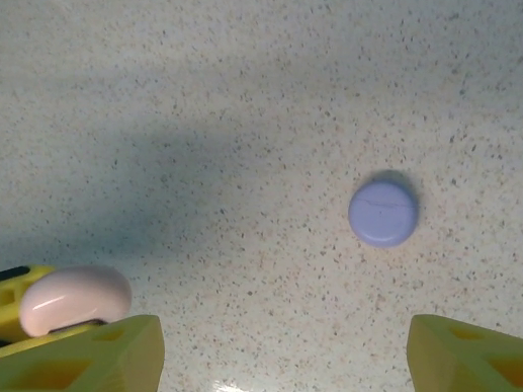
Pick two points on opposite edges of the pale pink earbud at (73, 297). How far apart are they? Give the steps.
True size ≈ 2.6 cm
Edges: (68, 268), (79, 323)
Size in pixels = √((79 - 68)² + (323 - 268)²) = 56 px
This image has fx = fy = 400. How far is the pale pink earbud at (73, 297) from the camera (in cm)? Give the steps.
Distance = focal length × true size / size in pixels = 400 × 2.6 / 56 = 18.6 cm
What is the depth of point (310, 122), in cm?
33.3
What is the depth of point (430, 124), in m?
0.297
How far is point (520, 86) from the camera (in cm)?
27.8
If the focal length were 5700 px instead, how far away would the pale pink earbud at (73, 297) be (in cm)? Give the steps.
Distance = focal length × true size / size in pixels = 5700 × 2.6 / 56 = 264.6 cm
